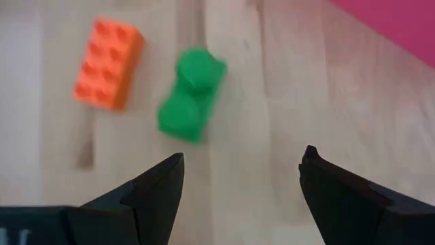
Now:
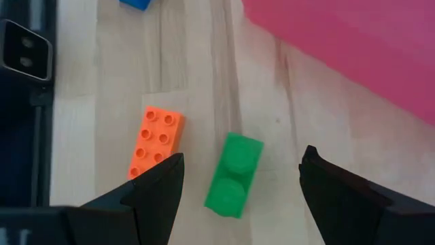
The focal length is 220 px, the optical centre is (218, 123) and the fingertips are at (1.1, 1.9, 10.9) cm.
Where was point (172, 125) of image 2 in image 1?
[126, 40]
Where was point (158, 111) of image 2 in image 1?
[110, 24]
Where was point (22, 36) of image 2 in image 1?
out of view
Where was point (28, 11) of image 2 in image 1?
out of view
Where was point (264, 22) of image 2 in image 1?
out of view
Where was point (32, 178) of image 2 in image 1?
out of view
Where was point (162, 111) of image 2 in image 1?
[115, 24]
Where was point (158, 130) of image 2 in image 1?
[108, 44]
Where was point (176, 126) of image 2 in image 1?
[130, 42]
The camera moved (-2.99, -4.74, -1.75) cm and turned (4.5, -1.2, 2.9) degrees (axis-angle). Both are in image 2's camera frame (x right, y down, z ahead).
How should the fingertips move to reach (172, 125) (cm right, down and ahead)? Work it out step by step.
Same point in image 1: (126, 40)
Lens distortion: small
Corrected for the turn = (126, 40) rotated by (-4.5, 1.2, -2.9) degrees = (130, 64)
Shift in y = 64 - 125 = -61 px
Pixels from centre = 64 - 123 = -59 px
Depth = (focal length * move down - pixels from centre * move ahead) / shift = (220 * (-4.74) - (-59) * (-1.75)) / (-61) = (-1042.8 - 103.25) / (-61) = -1146.05 / (-61) = 18.8 cm
Right of the camera = (x - centre x) * depth / focal length = (172 - 218) * 18.8 / 220 = -3.9 cm
Down from the camera = (y - centre y) * depth / focal length = (125 - 123) * 18.8 / 220 = 0.2 cm
Offset = (right, down, depth) - fingertips = (-3.9, 0.2, 18.8) - (1.1, 1.9, 10.9) = (-5.0, -1.7, 7.9) cm
Between the fingers? no
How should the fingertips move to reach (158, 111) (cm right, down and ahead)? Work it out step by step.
Same point in image 1: (110, 24)
Lens distortion: small
Corrected for the turn = (110, 24) rotated by (-4.5, 1.2, -2.9) degrees = (115, 50)
Shift in y = 50 - 111 = -61 px
Pixels from centre = 50 - 123 = -73 px
Depth = (focal length * move down - pixels from centre * move ahead) / shift = (220 * (-4.74) - (-73) * (-1.75)) / (-61) = (-1042.8 - 127.75) / (-61) = -1170.55 / (-61) = 19.2 cm
Right of the camera = (x - centre x) * depth / focal length = (158 - 218) * 19.2 / 220 = -5.2 cm
Down from the camera = (y - centre y) * depth / focal length = (111 - 123) * 19.2 / 220 = -1.0 cm
Offset = (right, down, depth) - fingertips = (-5.2, -1.0, 19.2) - (1.1, 1.9, 10.9) = (-6.3, -2.9, 8.3) cm
Between the fingers? no
